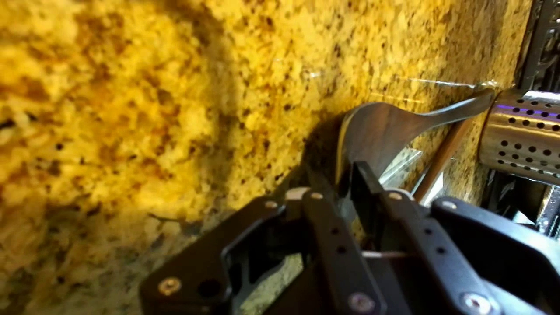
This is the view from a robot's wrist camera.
Given the wooden spatula at (377, 131) and pixel (227, 168), the farther one from the lens is the wooden spatula at (377, 131).
Of pixel (531, 159) and pixel (370, 124), the camera is closer to pixel (370, 124).
Pixel (280, 161) is at a depth of 0.165 m.
